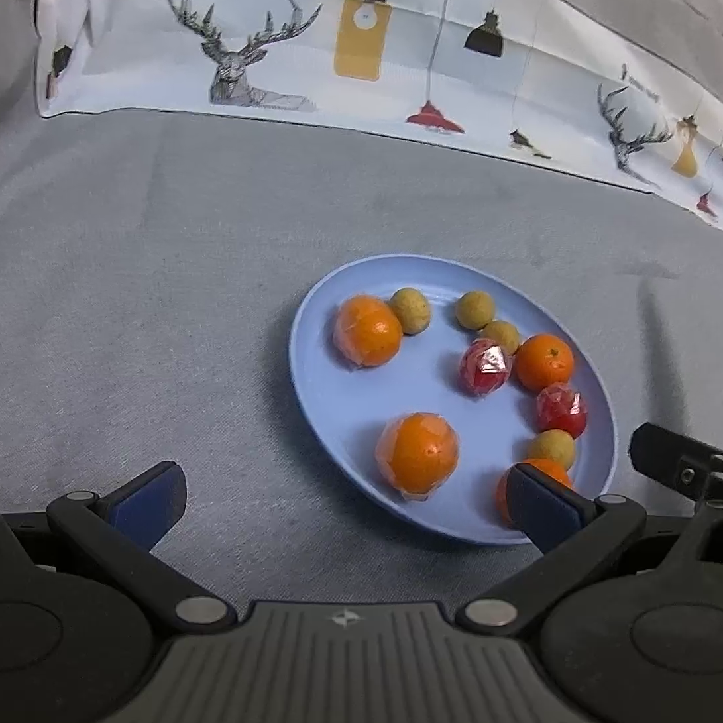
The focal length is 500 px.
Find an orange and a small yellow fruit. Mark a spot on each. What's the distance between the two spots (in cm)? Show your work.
Orange: at (369, 331), depth ~ 26.5 cm
Small yellow fruit: at (409, 304), depth ~ 29.5 cm
Difference across the image ~ 3.1 cm
Depth difference = 29.5 - 26.5 = 3.0 cm
Total distance = sqrt(difference across the image**2 + depth difference**2) = sqrt(3.1**2 + 3.0**2) = 4.3 cm
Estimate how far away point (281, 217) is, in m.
0.359
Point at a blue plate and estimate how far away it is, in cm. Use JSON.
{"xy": [347, 403], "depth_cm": 25.9}
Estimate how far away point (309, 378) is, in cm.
25.7
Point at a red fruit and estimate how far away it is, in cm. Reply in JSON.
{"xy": [560, 406], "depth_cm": 27.0}
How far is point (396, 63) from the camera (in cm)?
56.3
